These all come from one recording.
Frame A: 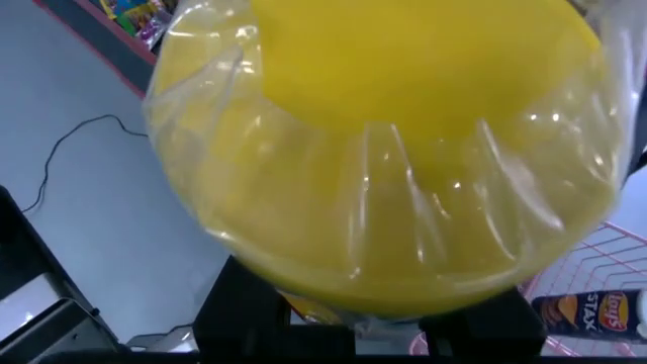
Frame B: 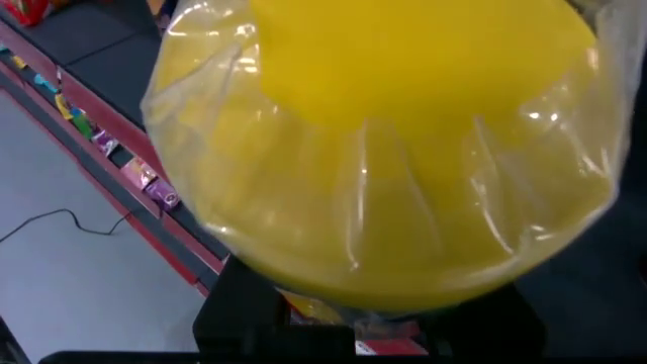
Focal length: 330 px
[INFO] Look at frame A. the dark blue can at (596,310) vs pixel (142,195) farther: pixel (142,195)
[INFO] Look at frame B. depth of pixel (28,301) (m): 1.22
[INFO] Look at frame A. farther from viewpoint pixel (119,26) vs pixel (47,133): pixel (47,133)
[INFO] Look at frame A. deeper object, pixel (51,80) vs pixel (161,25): pixel (51,80)
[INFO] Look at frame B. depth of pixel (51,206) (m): 1.42
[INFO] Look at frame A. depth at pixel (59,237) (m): 1.37
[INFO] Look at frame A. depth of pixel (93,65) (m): 1.70
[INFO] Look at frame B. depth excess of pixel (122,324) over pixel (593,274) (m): 0.85
